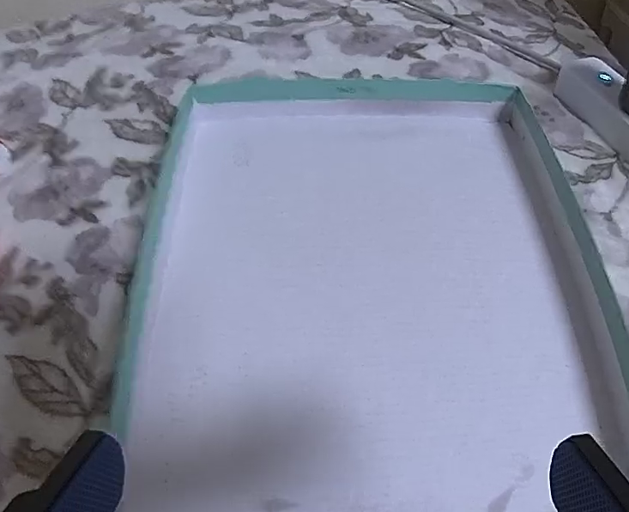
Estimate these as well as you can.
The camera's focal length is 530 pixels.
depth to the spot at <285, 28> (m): 0.45
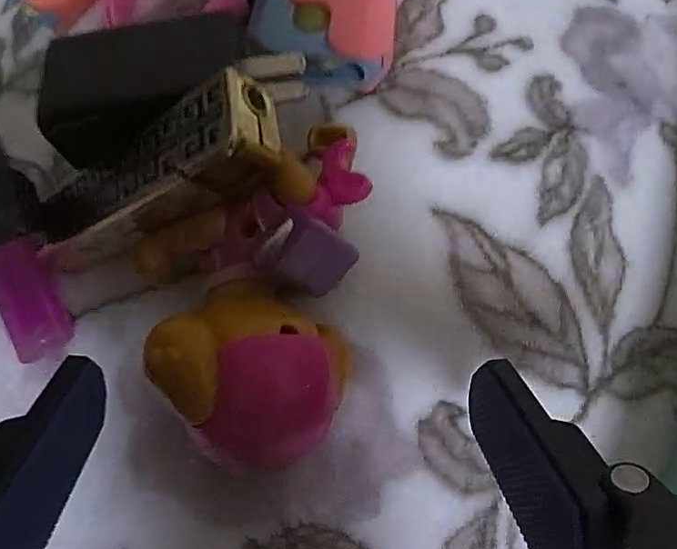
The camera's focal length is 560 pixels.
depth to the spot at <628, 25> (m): 0.15
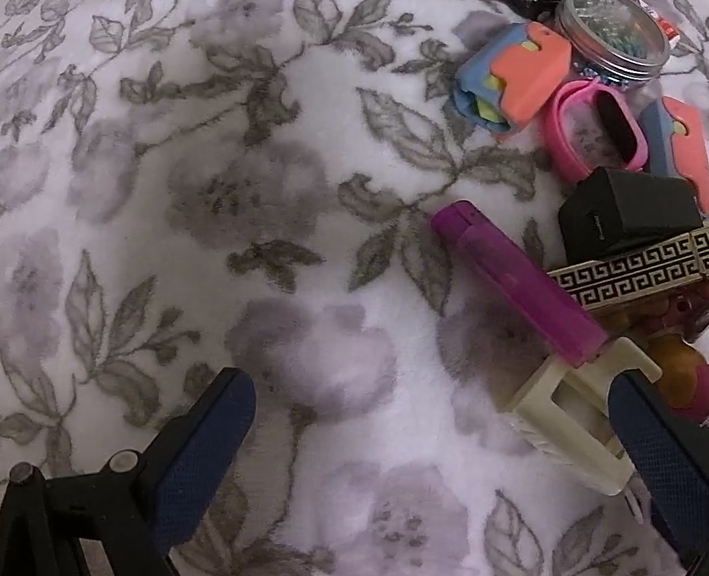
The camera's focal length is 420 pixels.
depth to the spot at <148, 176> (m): 0.18
